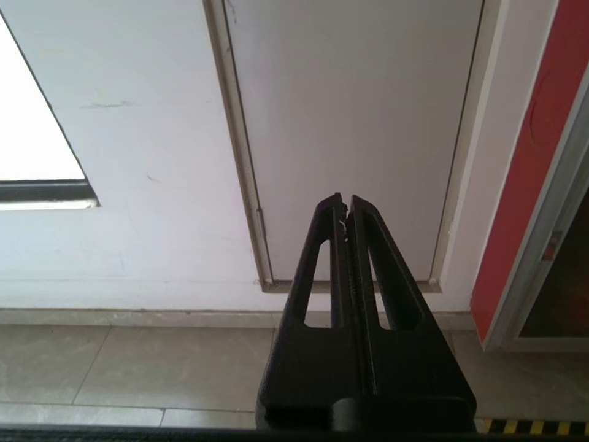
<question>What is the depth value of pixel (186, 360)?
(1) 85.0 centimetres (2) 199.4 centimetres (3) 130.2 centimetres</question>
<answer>(3) 130.2 centimetres</answer>
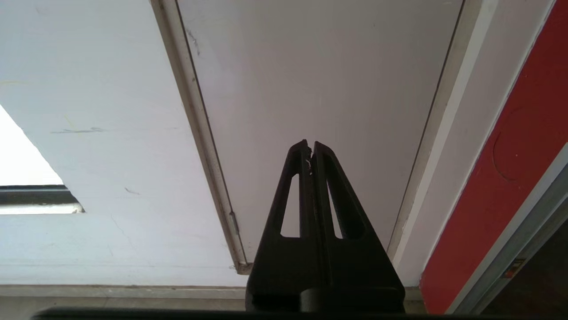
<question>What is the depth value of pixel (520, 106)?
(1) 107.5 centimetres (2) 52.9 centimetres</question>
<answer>(2) 52.9 centimetres</answer>
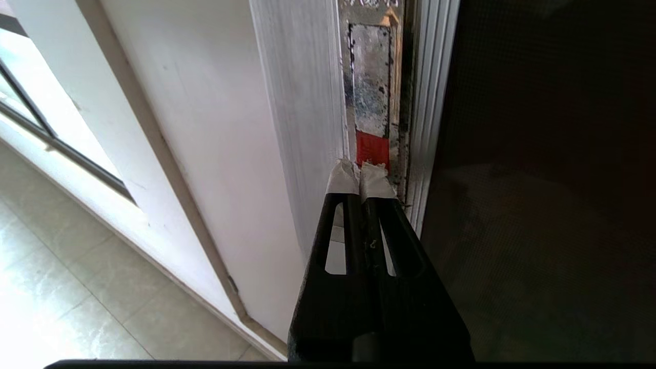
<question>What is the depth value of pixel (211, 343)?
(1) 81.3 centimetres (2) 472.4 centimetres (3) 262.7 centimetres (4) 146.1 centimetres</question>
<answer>(4) 146.1 centimetres</answer>
